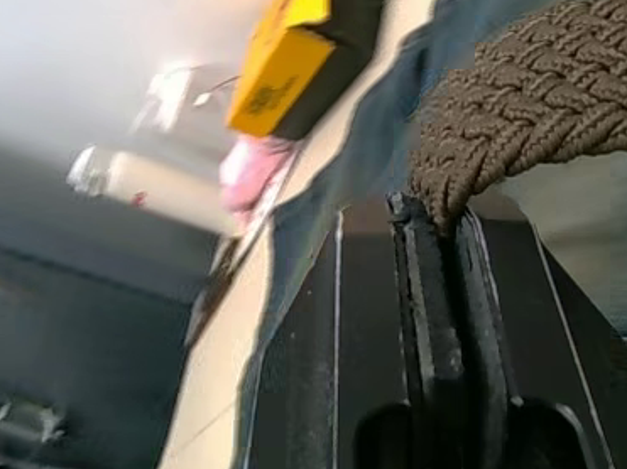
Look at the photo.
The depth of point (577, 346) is 0.061 meters.
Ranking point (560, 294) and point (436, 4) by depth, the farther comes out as point (436, 4).
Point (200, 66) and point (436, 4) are 0.450 meters apart.
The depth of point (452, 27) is 0.381 meters.
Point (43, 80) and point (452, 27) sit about 0.657 meters from each other.
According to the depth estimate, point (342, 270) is 0.069 meters from the camera.
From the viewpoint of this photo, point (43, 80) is 0.879 meters away.
